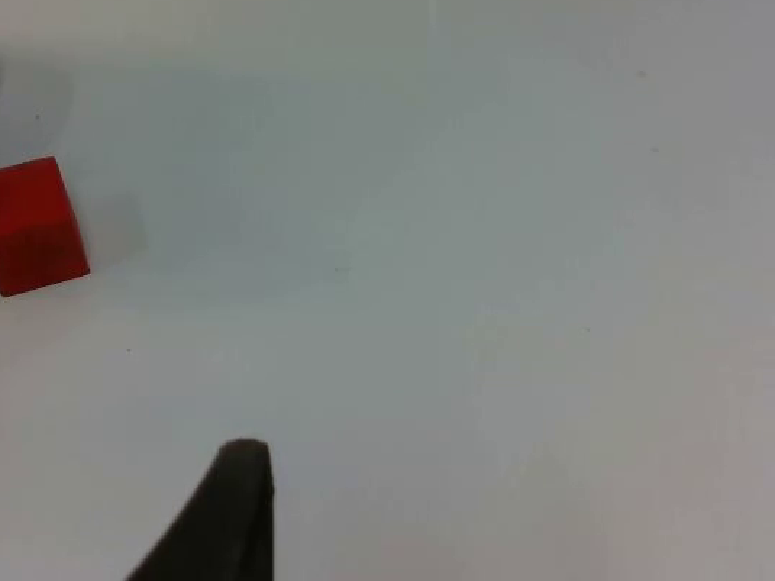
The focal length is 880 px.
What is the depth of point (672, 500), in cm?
40.5
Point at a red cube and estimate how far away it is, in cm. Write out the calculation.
Position in the image: (29, 239)
Opposite edges: (9, 166), (41, 285)
Size in the image = sqrt((41 - 9)^2 + (285 - 166)^2) = 123 px
True size ≈ 6.7 cm
Distance from the camera = focal length * true size / size in the image = 880 * 6.7 / 123 = 47.9 cm
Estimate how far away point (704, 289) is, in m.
0.483
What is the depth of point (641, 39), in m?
0.625
